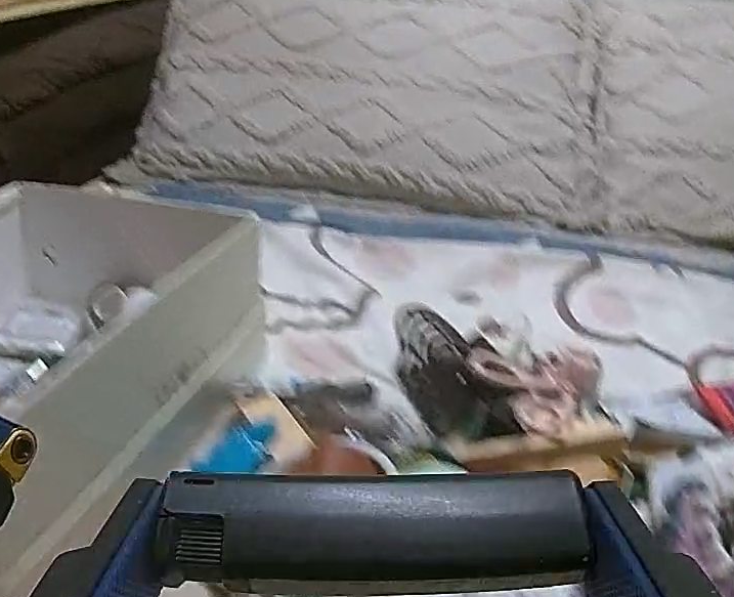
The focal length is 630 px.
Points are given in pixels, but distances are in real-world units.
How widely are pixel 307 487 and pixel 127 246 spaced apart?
0.44 metres

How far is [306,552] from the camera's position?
0.09 m

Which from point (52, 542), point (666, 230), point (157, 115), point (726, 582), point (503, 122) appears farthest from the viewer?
point (157, 115)

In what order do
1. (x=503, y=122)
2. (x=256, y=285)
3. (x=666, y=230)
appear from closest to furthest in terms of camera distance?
1. (x=256, y=285)
2. (x=666, y=230)
3. (x=503, y=122)

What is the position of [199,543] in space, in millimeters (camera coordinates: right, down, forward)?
(-27, 39, 95)

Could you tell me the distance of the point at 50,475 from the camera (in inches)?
10.30

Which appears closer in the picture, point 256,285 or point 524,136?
point 256,285

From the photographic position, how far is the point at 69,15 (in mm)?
831

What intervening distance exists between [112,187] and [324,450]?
0.68 m

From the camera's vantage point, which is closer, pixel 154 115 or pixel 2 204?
pixel 2 204

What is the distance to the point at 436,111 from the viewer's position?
0.79 meters

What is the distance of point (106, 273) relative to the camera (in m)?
0.51

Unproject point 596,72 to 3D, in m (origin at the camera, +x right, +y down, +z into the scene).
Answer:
(0.319, -0.319, 0.806)

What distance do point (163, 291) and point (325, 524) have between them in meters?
0.27

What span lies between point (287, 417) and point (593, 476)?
175 millimetres

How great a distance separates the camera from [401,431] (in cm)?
35.1

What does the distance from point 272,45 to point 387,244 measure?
1.373ft

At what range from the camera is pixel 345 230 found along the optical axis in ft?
2.10

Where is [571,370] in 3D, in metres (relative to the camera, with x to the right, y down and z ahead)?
(0.129, 0.044, 0.381)

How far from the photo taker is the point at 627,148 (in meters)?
0.76

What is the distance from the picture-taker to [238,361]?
0.44m

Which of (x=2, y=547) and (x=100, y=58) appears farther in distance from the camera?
(x=100, y=58)

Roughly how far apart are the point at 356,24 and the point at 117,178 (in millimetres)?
410
